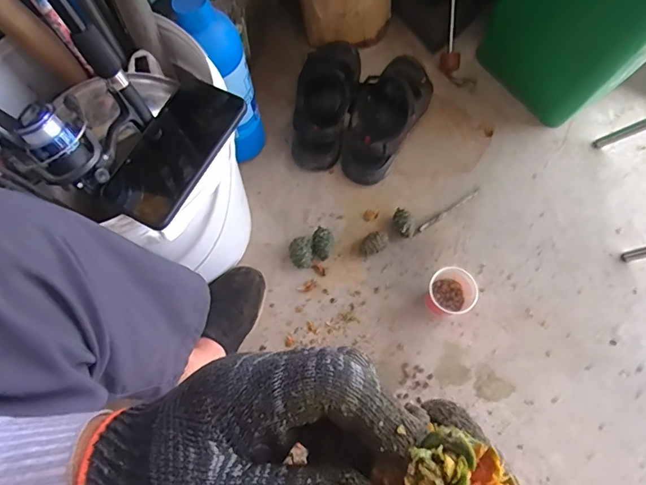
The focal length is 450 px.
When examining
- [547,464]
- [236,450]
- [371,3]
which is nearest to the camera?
[236,450]

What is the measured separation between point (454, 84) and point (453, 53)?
0.059 m

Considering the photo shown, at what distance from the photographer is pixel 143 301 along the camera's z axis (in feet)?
1.340

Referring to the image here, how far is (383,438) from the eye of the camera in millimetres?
169

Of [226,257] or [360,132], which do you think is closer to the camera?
[226,257]

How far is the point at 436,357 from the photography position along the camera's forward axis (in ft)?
2.403

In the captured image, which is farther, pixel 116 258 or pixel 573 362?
pixel 573 362

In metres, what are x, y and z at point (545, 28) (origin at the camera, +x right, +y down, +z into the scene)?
(0.382, -0.368, 0.777)

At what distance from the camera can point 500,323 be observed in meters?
0.749

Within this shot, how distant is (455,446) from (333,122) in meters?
0.664

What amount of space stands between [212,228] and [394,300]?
1.107 ft

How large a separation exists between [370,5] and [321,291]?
55.0 centimetres

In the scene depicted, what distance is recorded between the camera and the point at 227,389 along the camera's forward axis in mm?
180

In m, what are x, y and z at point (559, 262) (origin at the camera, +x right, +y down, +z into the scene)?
(0.409, 0.034, 0.784)

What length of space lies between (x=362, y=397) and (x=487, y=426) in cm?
61.6

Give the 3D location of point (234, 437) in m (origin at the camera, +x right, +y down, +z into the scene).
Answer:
(-0.035, 0.077, 0.178)

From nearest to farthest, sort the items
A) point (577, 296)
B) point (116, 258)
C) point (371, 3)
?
1. point (116, 258)
2. point (577, 296)
3. point (371, 3)

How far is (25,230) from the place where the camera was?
0.283m

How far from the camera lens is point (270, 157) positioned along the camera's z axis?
33.55 inches

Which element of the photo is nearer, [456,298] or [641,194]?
[456,298]

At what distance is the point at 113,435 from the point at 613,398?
76.0cm

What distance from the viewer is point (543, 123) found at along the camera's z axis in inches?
34.71

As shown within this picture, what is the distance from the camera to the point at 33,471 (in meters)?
0.202
